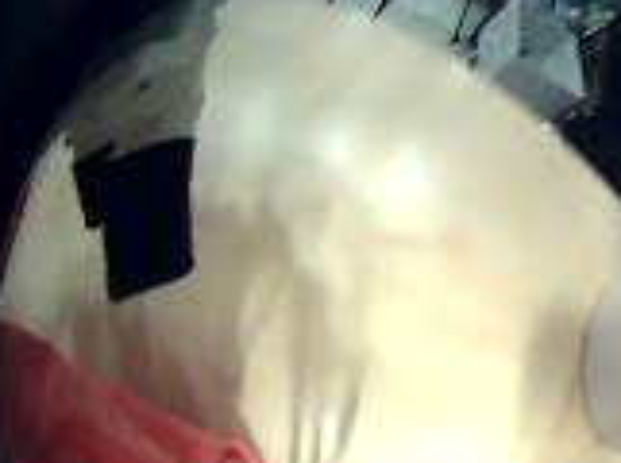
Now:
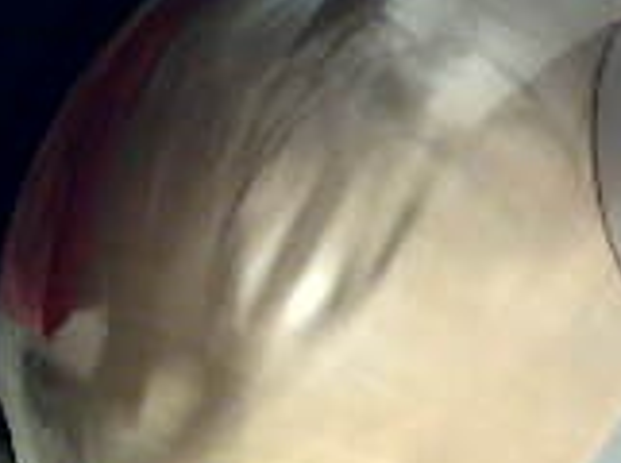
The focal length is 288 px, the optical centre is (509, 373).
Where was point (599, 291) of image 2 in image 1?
[611, 461]
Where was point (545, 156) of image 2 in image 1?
[577, 438]
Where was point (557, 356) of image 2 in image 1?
out of view
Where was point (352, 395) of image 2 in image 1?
out of view
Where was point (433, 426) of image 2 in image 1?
out of view
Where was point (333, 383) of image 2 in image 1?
out of view
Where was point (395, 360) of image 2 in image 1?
out of view
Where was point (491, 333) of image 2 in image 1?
out of view
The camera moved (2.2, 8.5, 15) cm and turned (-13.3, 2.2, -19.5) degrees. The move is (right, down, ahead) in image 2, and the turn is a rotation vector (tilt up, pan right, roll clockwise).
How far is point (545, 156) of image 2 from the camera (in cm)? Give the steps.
In image 1: (577, 438)
Lens distortion: too large to triangulate
Depth by eye ≈ 8.2 cm
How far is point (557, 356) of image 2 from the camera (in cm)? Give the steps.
In image 1: out of view, so can't triangulate
Depth by eye ≈ 13.1 cm
